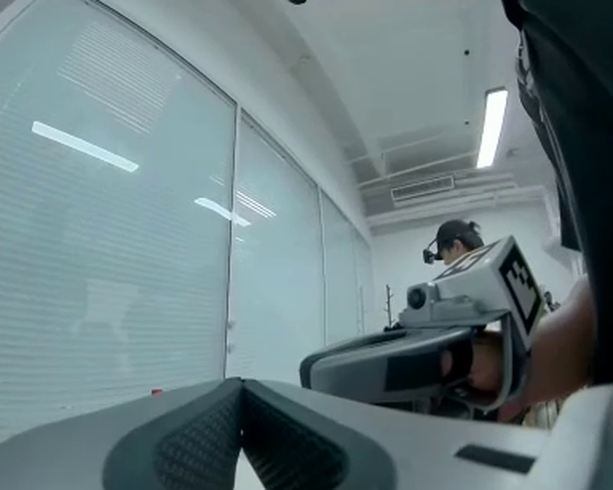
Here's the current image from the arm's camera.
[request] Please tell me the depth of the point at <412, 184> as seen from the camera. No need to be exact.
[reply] About 3.55 m.
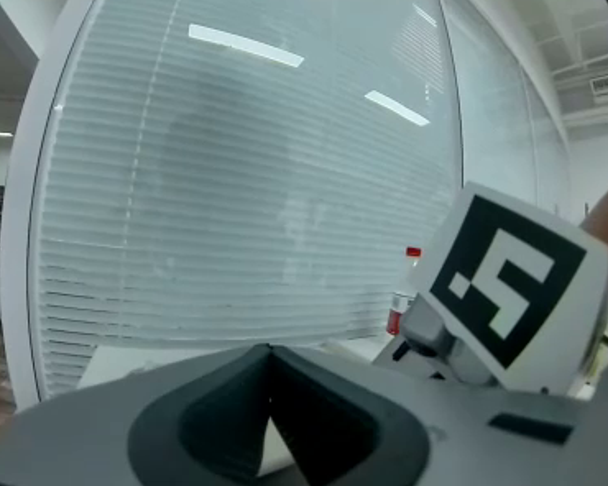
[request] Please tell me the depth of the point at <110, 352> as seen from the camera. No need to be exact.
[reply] About 0.35 m.
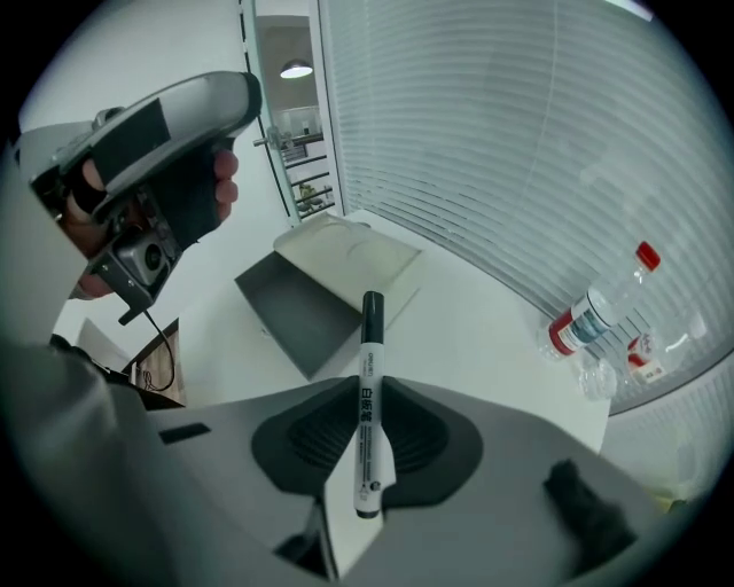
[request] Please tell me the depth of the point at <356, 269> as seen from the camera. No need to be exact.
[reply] About 0.26 m.
